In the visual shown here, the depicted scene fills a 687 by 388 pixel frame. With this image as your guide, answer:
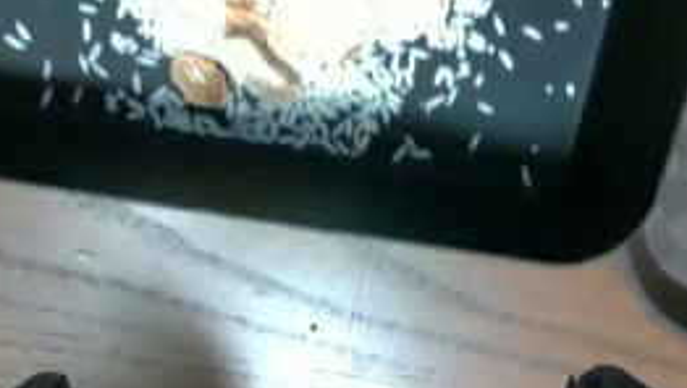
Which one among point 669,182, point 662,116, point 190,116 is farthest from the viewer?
point 669,182

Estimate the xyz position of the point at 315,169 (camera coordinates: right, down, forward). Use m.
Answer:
(-0.009, -0.008, 0.264)

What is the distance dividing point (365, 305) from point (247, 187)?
0.204 ft

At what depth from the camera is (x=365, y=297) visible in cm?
28.7

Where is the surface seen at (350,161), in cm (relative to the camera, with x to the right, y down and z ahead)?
(0.2, -1.1, 26.6)

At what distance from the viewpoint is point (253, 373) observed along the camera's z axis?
29.3 centimetres

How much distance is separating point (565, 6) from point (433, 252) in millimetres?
89

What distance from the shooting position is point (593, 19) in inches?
10.13

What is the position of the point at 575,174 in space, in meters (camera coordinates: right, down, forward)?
(0.072, -0.007, 0.269)

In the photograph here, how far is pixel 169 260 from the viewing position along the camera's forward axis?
276 mm

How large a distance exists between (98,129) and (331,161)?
72mm

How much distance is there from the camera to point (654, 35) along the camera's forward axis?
0.791ft

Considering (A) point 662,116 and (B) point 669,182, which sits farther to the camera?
(B) point 669,182

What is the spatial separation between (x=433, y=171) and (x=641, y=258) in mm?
75

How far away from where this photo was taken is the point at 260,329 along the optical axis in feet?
0.943

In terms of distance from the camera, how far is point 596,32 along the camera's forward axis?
0.259m

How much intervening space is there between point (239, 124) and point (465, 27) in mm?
74

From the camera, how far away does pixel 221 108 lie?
0.841ft

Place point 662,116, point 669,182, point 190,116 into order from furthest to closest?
point 669,182 → point 190,116 → point 662,116

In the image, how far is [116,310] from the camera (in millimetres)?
281

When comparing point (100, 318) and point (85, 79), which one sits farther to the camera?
point (100, 318)

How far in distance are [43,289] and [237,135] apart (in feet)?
0.271
